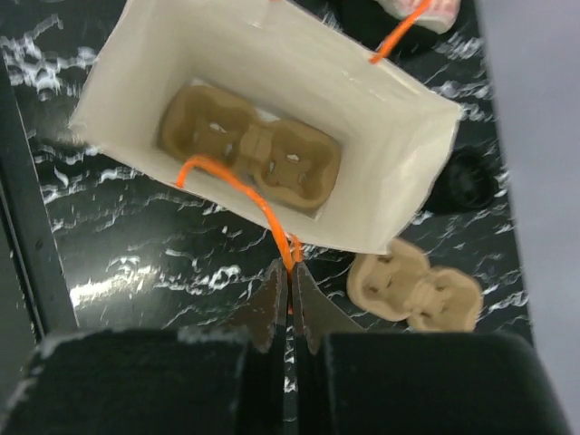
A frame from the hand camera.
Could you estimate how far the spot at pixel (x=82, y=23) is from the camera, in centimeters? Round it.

It's 42 cm away.

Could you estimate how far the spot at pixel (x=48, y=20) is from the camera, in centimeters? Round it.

It's 41 cm away.

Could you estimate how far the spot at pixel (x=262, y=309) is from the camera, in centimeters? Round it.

It's 9 cm away.

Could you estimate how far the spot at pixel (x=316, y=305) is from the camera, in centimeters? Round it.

It's 10 cm away.

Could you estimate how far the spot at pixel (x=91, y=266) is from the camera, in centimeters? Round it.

It's 43 cm away.

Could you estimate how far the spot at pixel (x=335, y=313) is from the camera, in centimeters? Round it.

It's 9 cm away.

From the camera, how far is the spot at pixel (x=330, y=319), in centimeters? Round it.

About 9 cm.

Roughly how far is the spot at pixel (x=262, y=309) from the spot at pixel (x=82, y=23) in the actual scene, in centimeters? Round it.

49 cm

